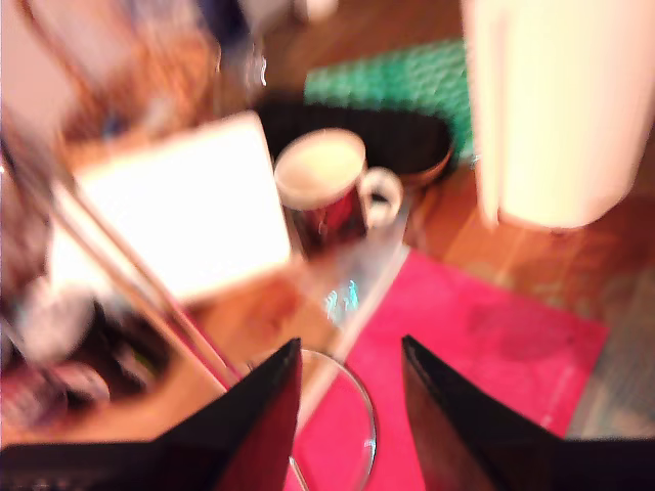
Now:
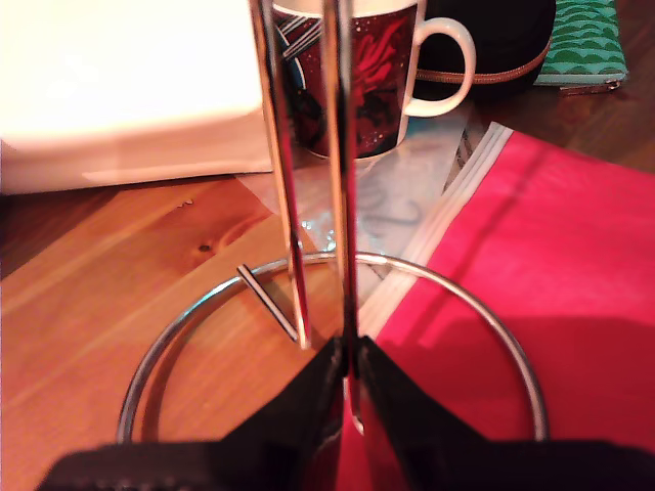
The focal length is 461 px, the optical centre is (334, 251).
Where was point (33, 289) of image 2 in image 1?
[196, 365]
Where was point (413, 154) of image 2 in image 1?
[379, 240]
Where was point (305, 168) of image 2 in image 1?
[318, 258]
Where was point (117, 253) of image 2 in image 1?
[230, 335]
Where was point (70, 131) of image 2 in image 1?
[196, 285]
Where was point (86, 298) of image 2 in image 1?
[224, 365]
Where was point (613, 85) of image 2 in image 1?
hidden
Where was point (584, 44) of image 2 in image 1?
hidden
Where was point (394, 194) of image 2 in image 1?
[371, 271]
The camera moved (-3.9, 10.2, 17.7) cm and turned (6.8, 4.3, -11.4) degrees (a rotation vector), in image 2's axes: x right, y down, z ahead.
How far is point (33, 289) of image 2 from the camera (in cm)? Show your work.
Match in image 1: (196, 365)
Lens distortion: small
Corrected for the turn = (196, 365) rotated by (-6.8, -4.3, 11.4) degrees = (125, 393)
Parallax in y = 393 - 289 = 104 px
Pixels from centre = 393 - 251 = 142 px
Depth = (focal length · move down - pixels from centre · move ahead) / parallax = (461 · 10.2 - 142 · 17.7) / 104 = (4702.2 - 2513.4) / 104 = 2188.8 / 104 = 21.0 cm
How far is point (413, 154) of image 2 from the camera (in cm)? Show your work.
Match in image 1: (379, 240)
Lens distortion: small
Corrected for the turn = (379, 240) rotated by (-6.8, -4.3, 11.4) degrees = (340, 300)
Parallax in y = 300 - 154 = 146 px
Pixels from centre = 300 - 251 = 49 px
Depth = (focal length · move down - pixels from centre · move ahead) / parallax = (461 · 10.2 - 49 · 17.7) / 146 = (4702.2 - 867.3) / 146 = 3834.9 / 146 = 26.3 cm
